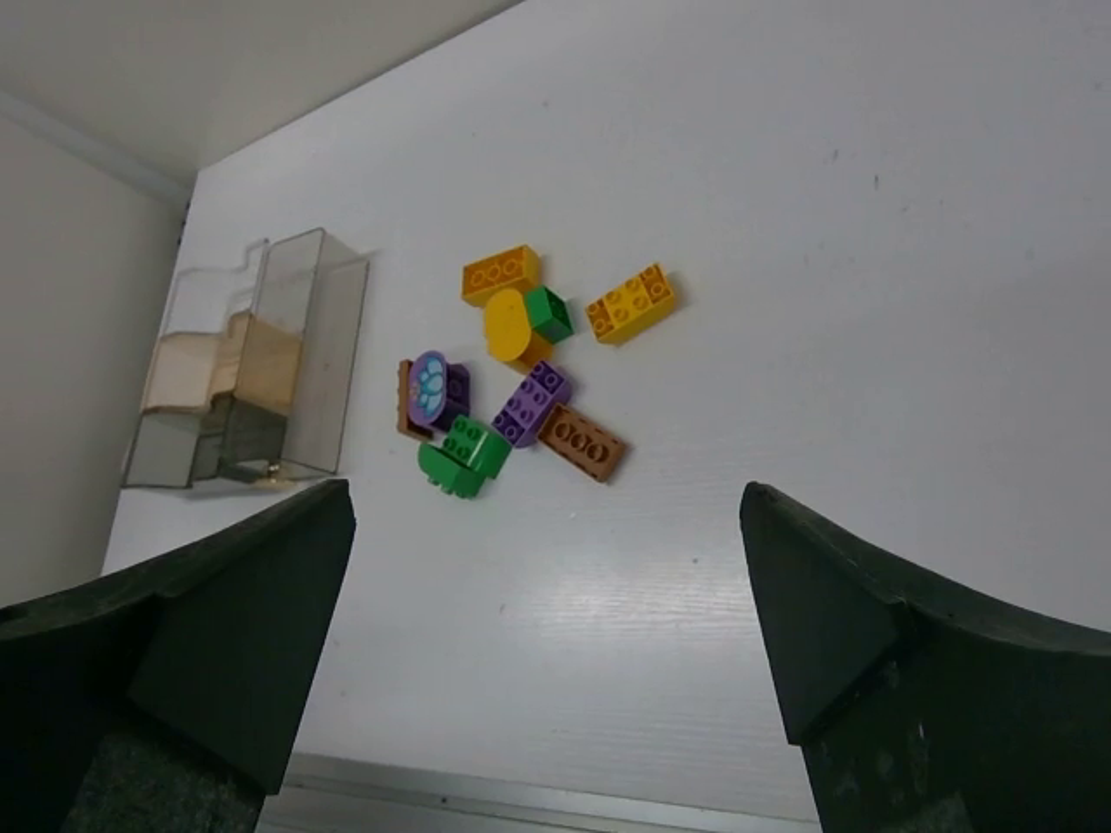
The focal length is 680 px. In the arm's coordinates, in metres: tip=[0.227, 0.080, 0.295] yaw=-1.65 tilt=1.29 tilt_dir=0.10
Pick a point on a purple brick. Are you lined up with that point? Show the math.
Purple brick: pixel (545, 386)
Spot straight below the gripper: (828, 603)
Gap right in the picture: about -0.173 m
Gap up in the picture: about 0.160 m
Picture right, in the arm's axes = (cos(yaw), sin(yaw)) = (cos(-1.65), sin(-1.65)) = (-0.079, -0.997)
Picture up, in the arm's axes = (-sin(yaw), cos(yaw)) = (0.997, -0.079)
Move = gap right * picture right + gap up * picture up = -0.173 * (-0.079, -0.997) + 0.160 * (0.997, -0.079) = (0.173, 0.160) m
Goal = tip + move = (0.227, 0.080) + (0.173, 0.160) = (0.400, 0.240) m
Length of the move = sqrt(0.173^2 + 0.160^2) = 0.236 m
Lined up (within 0.02 m)? 0.236 >= 0.02, so no
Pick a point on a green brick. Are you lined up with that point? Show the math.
Green brick: pixel (445, 472)
Spot straight below the gripper: (828, 603)
Gap right in the picture: about -0.252 m
Gap up in the picture: about 0.102 m
Picture right, in the arm's axes = (cos(yaw), sin(yaw)) = (cos(-1.65), sin(-1.65)) = (-0.079, -0.997)
Picture up, in the arm's axes = (-sin(yaw), cos(yaw)) = (0.997, -0.079)
Move = gap right * picture right + gap up * picture up = -0.252 * (-0.079, -0.997) + 0.102 * (0.997, -0.079) = (0.122, 0.243) m
Goal = tip + move = (0.227, 0.080) + (0.122, 0.243) = (0.349, 0.323) m
Length of the move = sqrt(0.122^2 + 0.243^2) = 0.272 m
Lined up (within 0.02 m)? 0.272 >= 0.02, so no
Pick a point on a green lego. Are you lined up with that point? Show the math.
Green lego: pixel (549, 320)
Spot straight below the gripper: (828, 603)
Gap right in the picture: about -0.163 m
Gap up in the picture: about 0.205 m
Picture right, in the arm's axes = (cos(yaw), sin(yaw)) = (cos(-1.65), sin(-1.65)) = (-0.079, -0.997)
Picture up, in the arm's axes = (-sin(yaw), cos(yaw)) = (0.997, -0.079)
Move = gap right * picture right + gap up * picture up = -0.163 * (-0.079, -0.997) + 0.205 * (0.997, -0.079) = (0.217, 0.146) m
Goal = tip + move = (0.227, 0.080) + (0.217, 0.146) = (0.444, 0.226) m
Length of the move = sqrt(0.217^2 + 0.146^2) = 0.262 m
Lined up (within 0.02 m)? 0.262 >= 0.02, so no
